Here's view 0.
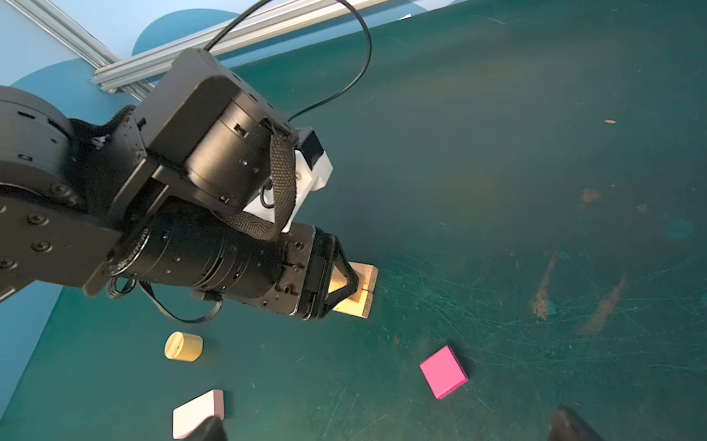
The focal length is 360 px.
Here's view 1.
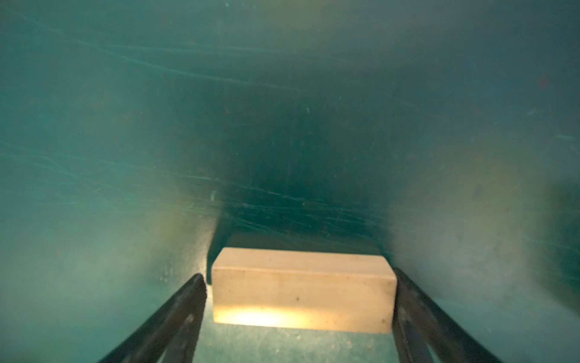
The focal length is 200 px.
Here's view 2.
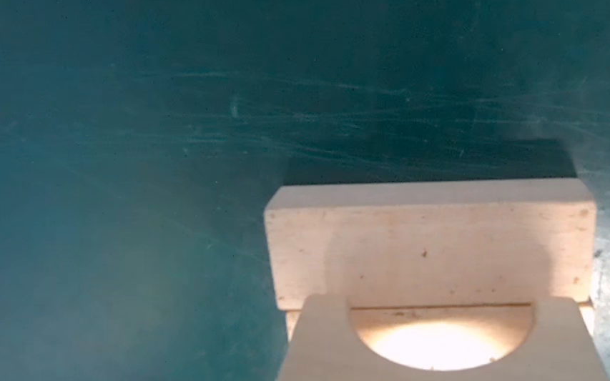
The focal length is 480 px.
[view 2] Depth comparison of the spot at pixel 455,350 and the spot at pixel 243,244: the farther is the spot at pixel 243,244.
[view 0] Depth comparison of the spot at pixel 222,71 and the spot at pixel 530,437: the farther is the spot at pixel 530,437.
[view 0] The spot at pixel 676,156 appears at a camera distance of 0.295 m.
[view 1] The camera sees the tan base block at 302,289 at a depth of 0.082 m.
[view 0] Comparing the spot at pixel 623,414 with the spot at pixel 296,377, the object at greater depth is the spot at pixel 296,377.
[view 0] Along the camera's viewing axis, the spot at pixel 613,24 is 0.372 m out.
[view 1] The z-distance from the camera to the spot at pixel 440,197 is 0.088 m.
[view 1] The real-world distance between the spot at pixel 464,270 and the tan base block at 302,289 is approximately 0.075 m.
